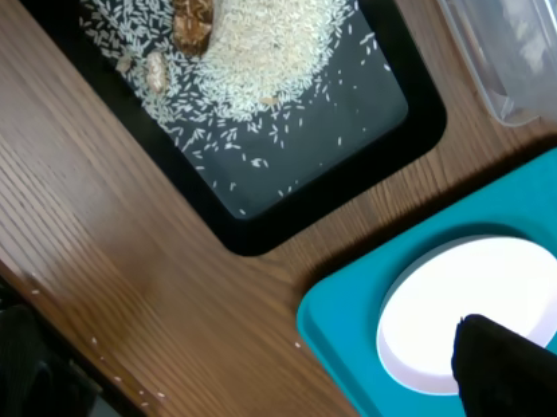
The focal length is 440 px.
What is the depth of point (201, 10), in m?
0.272
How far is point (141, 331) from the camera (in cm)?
39.4
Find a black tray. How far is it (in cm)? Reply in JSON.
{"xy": [385, 114], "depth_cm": 33.7}
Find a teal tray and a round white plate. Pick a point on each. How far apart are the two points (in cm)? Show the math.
Teal tray: at (552, 204), depth: about 38.8 cm
Round white plate: at (493, 276), depth: about 40.1 cm
Offset across the image: about 8.2 cm
Depth offset = 40.1 - 38.8 = 1.3 cm
Distance = sqrt(offset across the image^2 + depth offset^2) = sqrt(8.2^2 + 1.3^2) = 8.3 cm
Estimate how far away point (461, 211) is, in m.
0.379
